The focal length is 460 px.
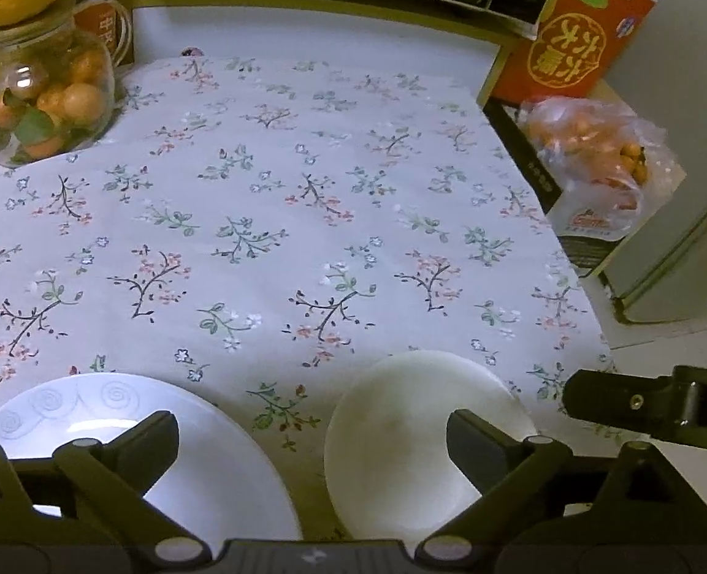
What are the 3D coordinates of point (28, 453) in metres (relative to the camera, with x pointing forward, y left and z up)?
(0.180, 0.167, -0.085)

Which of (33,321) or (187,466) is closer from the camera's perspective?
(187,466)

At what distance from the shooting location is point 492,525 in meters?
0.065

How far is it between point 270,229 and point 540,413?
24.4cm

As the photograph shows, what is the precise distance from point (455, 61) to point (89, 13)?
460 mm

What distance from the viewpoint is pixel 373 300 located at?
0.325 m

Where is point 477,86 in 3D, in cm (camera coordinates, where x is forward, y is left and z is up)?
(61.1, -18.7, 29.5)

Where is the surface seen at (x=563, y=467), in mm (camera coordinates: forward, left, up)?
(83, -45, -37)

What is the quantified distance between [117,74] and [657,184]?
842mm

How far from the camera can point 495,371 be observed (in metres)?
0.317

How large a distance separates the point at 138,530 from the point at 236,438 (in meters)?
0.147

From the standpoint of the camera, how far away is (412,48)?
0.534m

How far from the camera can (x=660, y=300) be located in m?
0.805

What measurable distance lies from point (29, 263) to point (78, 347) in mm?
84

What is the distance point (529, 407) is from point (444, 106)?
376mm

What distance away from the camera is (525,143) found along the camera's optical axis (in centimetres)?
71.3

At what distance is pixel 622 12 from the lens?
59.1 centimetres

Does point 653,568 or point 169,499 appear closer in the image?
point 653,568

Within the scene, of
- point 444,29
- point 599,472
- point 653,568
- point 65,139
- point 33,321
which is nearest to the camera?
point 653,568

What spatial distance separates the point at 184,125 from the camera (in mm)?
386

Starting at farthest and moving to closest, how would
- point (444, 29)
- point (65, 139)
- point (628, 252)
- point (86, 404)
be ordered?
point (628, 252) > point (444, 29) > point (65, 139) > point (86, 404)

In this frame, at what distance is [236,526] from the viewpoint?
0.193m

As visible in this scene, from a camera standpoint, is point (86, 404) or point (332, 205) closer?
point (86, 404)
